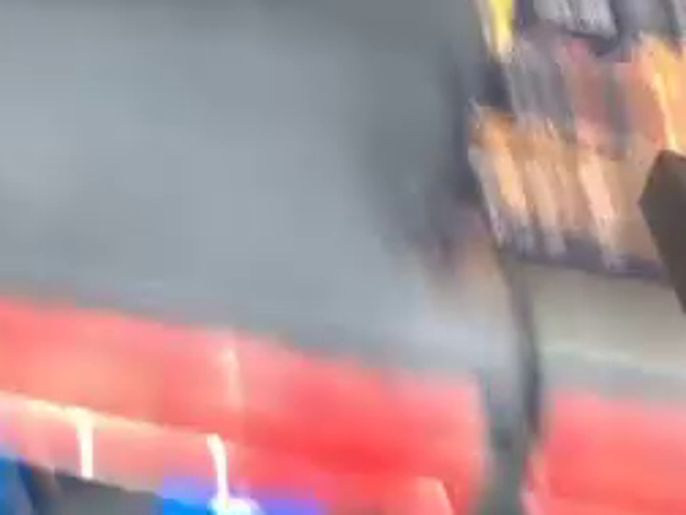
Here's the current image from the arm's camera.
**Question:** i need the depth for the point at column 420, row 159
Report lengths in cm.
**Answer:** 30.9 cm

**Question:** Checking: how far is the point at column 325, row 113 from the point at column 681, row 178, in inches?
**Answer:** 8.2 in

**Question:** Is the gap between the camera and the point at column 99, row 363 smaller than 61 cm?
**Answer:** yes

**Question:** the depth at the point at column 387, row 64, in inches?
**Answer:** 13.2 in

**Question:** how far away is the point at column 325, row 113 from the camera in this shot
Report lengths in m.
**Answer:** 0.318 m

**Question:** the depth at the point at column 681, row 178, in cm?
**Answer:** 12.1 cm

